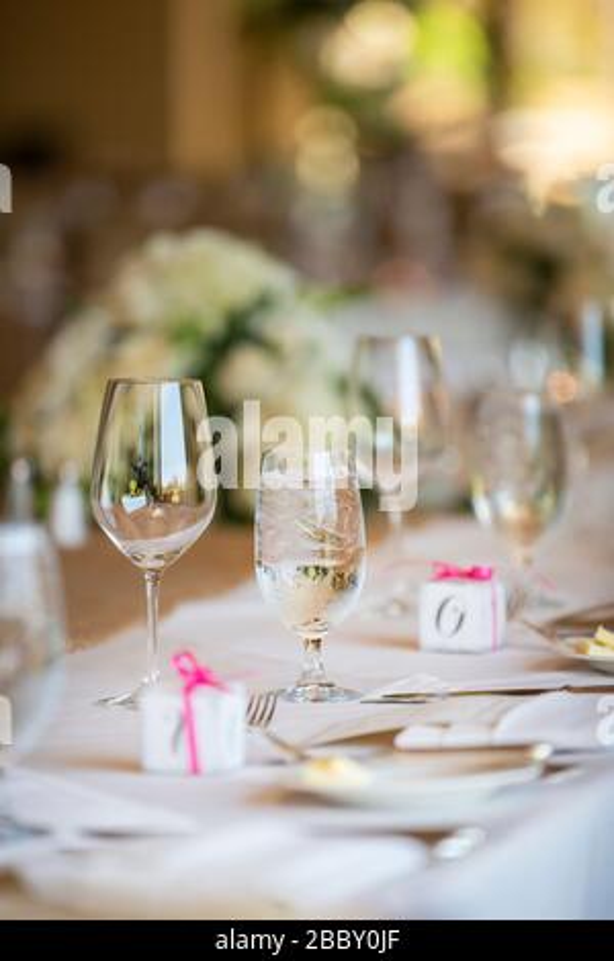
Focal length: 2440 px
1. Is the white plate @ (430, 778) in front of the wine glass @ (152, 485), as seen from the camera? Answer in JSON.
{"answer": true}
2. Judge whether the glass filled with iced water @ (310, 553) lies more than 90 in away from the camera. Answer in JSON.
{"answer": false}
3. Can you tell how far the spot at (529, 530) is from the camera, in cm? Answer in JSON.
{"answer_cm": 206.0}
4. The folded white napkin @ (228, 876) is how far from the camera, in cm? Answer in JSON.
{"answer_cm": 127.6}
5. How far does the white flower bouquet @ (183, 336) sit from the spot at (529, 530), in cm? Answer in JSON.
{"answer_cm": 62.7}
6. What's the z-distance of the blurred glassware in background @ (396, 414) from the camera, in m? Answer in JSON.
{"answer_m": 2.098}
